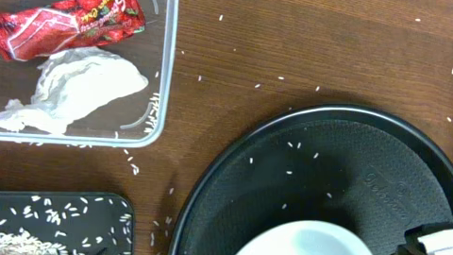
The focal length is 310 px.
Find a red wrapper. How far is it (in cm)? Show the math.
Position in the image: (98, 18)
Edges: (58, 2), (68, 47)
Apparent size = sqrt((68 - 58)**2 + (47 - 2)**2) = 46 px
Real size ~ 4.2 cm
Depth = focal length * real size / apparent size = 310 * 4.2 / 46 = 28.3 cm
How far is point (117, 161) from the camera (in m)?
0.300
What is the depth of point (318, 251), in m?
0.337
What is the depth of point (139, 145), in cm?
30.3
